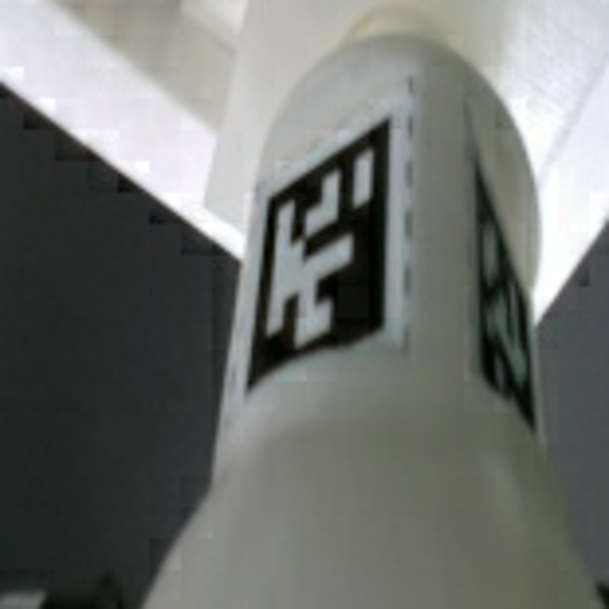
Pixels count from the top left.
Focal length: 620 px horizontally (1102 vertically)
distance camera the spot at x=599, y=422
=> 22.9 cm
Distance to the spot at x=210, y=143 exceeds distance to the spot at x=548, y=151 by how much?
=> 4.7 cm
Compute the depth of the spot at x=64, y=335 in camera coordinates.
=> 24.3 cm
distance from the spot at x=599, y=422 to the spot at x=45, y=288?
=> 20.8 cm
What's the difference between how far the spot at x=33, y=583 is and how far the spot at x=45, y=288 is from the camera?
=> 9.2 cm
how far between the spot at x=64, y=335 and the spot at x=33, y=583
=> 12.1 cm
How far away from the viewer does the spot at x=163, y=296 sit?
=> 22.8 cm
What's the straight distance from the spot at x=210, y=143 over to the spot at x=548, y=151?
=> 8.3 cm
